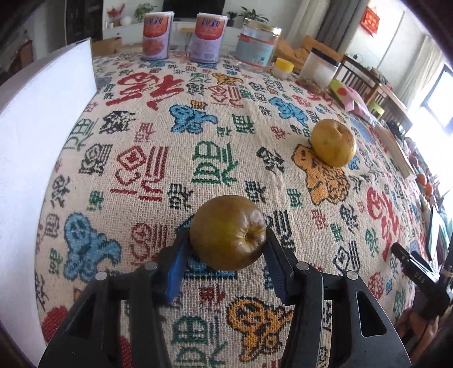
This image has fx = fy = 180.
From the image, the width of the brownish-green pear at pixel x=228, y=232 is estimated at 47 mm.
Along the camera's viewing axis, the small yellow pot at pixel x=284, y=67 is 333 mm out.
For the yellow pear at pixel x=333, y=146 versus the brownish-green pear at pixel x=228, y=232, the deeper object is the yellow pear.
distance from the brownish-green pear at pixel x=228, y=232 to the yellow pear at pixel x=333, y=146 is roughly 175 mm
